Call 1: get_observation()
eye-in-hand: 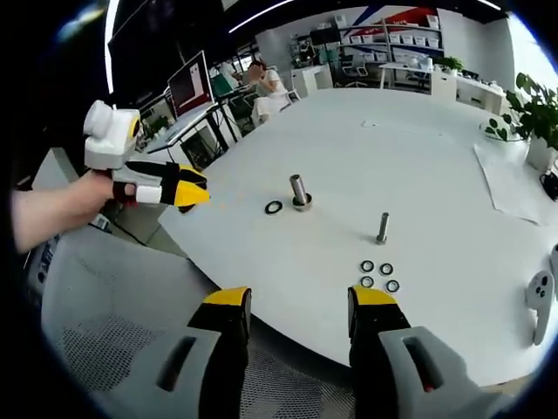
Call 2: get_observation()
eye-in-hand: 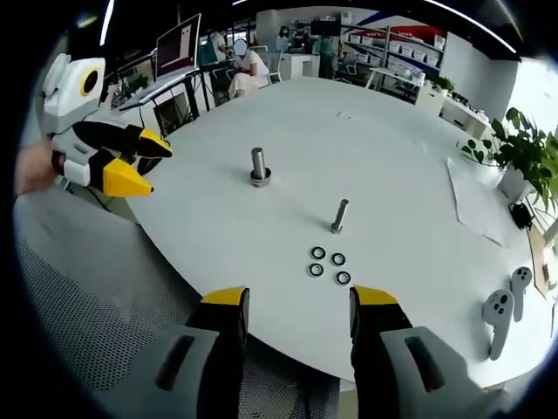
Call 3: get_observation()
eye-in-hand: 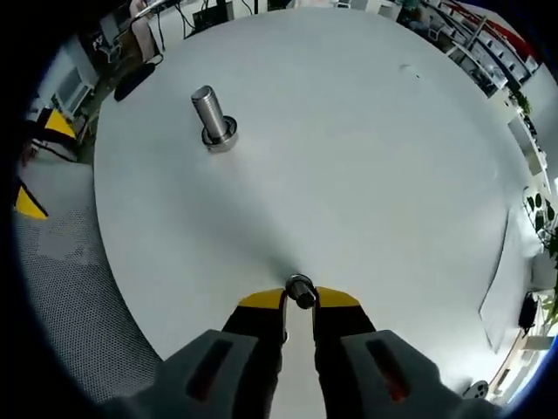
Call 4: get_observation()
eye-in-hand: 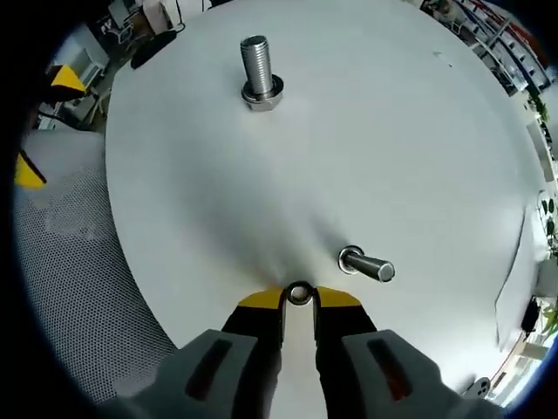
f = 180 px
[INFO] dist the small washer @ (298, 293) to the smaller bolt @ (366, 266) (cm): 6
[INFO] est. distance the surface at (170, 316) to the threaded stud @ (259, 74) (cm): 21
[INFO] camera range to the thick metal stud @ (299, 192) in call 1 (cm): 31
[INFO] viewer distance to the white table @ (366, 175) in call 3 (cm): 17
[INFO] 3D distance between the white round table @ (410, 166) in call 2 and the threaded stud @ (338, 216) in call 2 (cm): 28
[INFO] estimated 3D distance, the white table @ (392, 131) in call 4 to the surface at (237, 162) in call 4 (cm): 14
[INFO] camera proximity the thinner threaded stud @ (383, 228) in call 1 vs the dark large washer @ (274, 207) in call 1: thinner threaded stud
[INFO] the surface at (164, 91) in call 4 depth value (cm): 16
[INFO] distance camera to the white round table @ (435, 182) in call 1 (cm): 29
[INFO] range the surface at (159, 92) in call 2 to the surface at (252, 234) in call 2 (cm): 57
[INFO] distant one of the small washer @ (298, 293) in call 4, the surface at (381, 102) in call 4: surface at (381, 102) in call 4
